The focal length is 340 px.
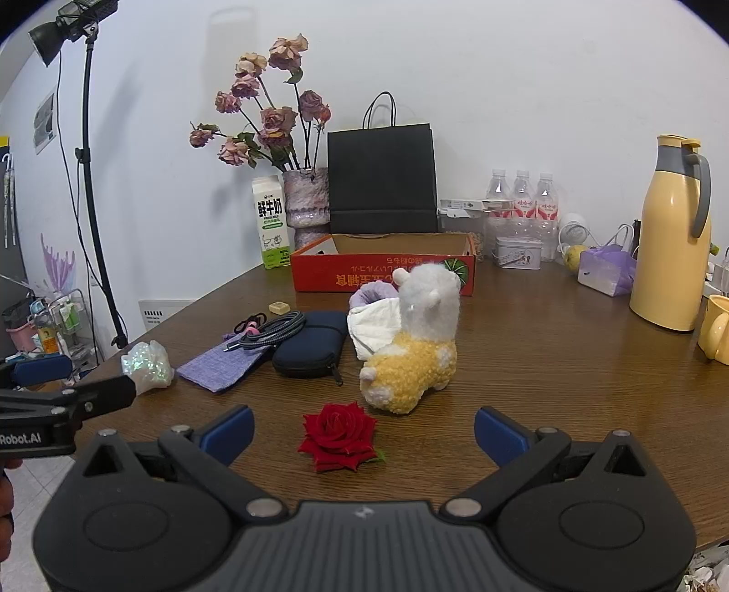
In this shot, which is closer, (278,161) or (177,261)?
(278,161)

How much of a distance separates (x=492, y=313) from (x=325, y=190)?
514mm

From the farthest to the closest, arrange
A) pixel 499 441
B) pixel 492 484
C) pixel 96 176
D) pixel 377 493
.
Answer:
1. pixel 96 176
2. pixel 377 493
3. pixel 499 441
4. pixel 492 484

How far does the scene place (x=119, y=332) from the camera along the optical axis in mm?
809

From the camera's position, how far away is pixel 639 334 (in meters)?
0.38

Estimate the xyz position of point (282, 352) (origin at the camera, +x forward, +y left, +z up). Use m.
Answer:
(0.353, 0.089, -0.026)

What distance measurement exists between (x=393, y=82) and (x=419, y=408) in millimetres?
807

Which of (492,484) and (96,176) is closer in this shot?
(492,484)

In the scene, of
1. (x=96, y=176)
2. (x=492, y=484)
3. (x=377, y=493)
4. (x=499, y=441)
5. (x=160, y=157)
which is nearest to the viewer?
(x=492, y=484)

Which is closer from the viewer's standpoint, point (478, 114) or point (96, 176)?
point (478, 114)

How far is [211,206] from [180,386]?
829 mm

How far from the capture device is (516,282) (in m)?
0.60

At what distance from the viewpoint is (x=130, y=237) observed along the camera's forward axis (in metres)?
1.11

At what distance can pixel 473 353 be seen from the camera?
1.244 feet

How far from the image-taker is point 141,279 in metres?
1.18

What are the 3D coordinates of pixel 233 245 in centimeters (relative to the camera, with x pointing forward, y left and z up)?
(100.7, 42.4, 26.6)

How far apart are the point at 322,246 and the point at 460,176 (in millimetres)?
390

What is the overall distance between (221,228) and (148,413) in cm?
84.1

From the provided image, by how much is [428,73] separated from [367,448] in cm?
85.9

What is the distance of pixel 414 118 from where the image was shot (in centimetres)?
72.8

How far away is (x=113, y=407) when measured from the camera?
14.1cm

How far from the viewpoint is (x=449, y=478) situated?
220 millimetres

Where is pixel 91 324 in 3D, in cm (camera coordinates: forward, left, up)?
(139.3, 149.4, 2.0)
